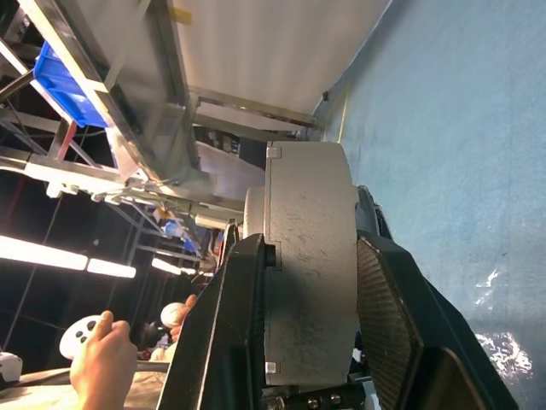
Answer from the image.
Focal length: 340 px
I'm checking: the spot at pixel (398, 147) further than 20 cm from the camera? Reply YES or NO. YES
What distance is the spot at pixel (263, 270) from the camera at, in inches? 3.2
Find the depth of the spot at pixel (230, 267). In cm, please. 7.3
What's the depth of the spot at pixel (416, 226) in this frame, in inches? 12.5
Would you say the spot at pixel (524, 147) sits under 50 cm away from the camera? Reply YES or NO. YES
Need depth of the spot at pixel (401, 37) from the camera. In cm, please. 47.7
